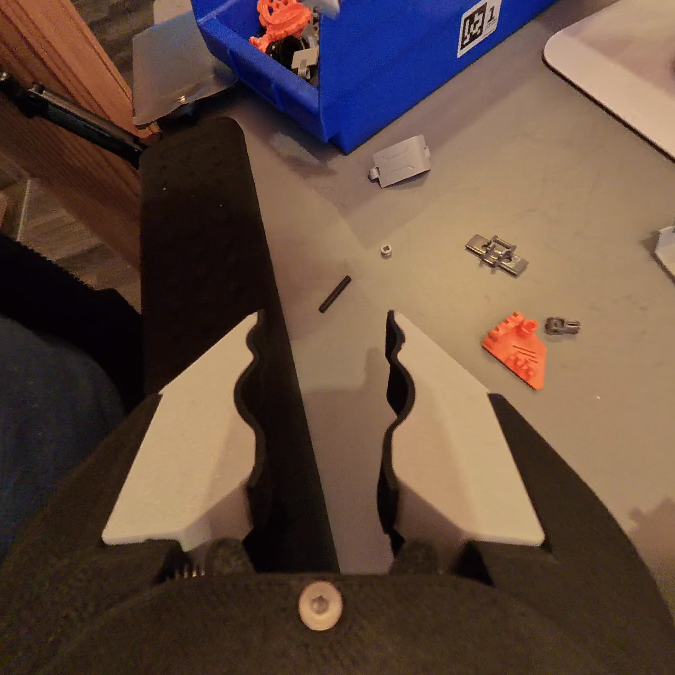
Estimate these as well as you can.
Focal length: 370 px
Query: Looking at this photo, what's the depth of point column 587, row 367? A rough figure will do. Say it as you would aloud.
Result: twenty centimetres
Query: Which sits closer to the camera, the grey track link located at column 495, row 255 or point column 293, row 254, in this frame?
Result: the grey track link located at column 495, row 255
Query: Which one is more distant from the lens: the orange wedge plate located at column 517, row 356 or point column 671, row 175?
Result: point column 671, row 175
